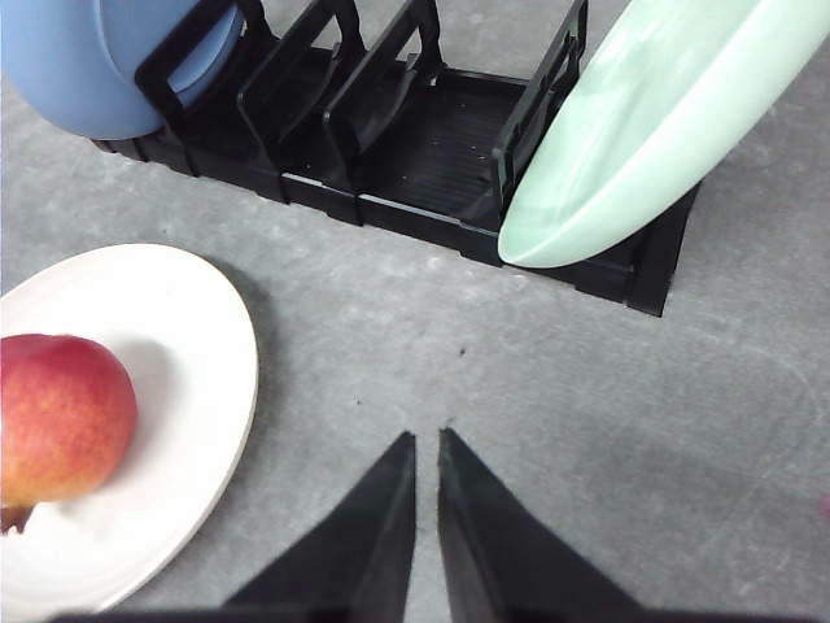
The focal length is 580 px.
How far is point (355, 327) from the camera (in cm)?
30.4
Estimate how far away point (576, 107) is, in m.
0.297
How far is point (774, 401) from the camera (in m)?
0.240
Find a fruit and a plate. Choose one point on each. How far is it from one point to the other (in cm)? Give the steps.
Fruit: at (59, 415), depth ≈ 23.7 cm
Plate: at (196, 338), depth ≈ 31.4 cm
Gap in the image plane ≈ 3.7 cm
Depth gap = 31.4 - 23.7 = 7.7 cm
Total distance = √(gap in the image plane² + depth gap²) = √(3.7² + 7.7²) = 8.5 cm
